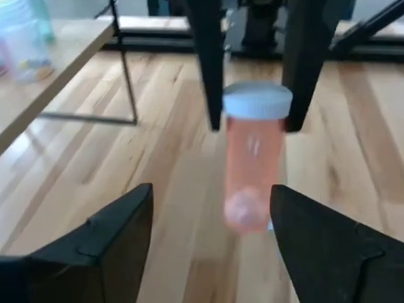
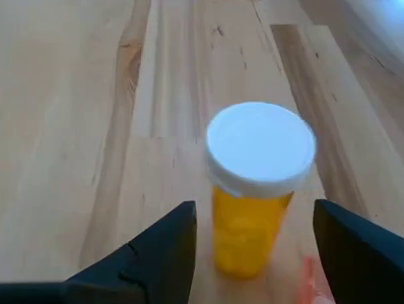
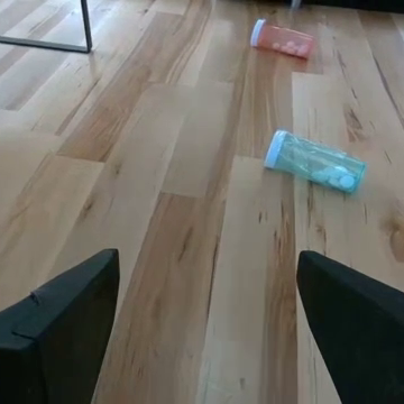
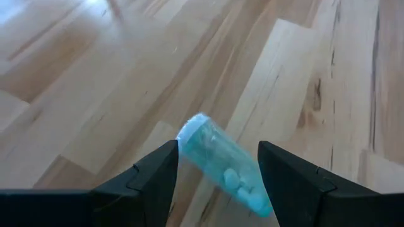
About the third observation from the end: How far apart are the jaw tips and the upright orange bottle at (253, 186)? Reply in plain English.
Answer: The gap from the gripper tips to the upright orange bottle at (253, 186) is around 3.9 cm.
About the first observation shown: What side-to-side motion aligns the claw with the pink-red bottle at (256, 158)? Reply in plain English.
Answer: Relative to the jaws, the side-to-side position of the pink-red bottle at (256, 158) is 1.7 cm to the right.
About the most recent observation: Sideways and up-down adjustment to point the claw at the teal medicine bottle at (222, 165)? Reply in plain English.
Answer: The end effector points straight at the teal medicine bottle at (222, 165) after shifting 0.1 cm to the right and 1.2 cm down.
